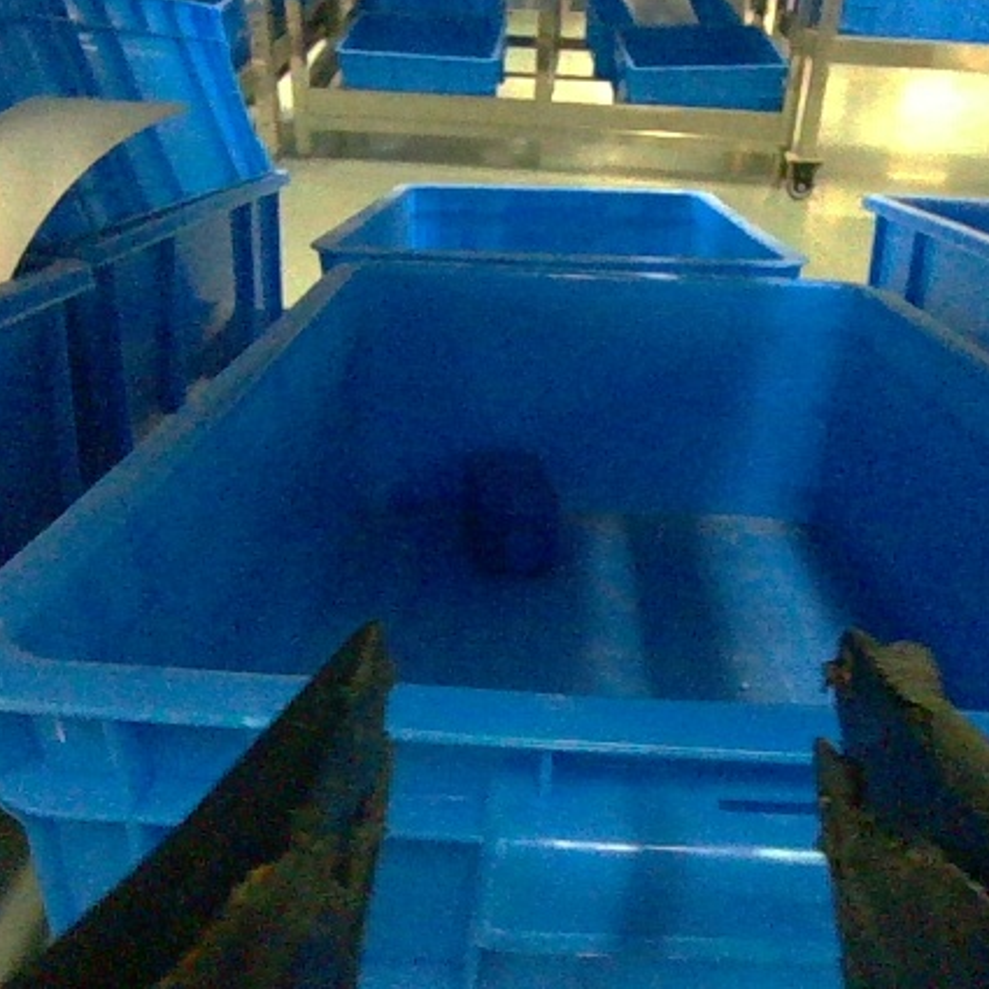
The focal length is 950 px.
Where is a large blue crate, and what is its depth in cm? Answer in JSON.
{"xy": [531, 226], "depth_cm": 98.1}
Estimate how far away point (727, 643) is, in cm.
48.3
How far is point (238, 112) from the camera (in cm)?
87.4
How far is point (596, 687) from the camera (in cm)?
45.0
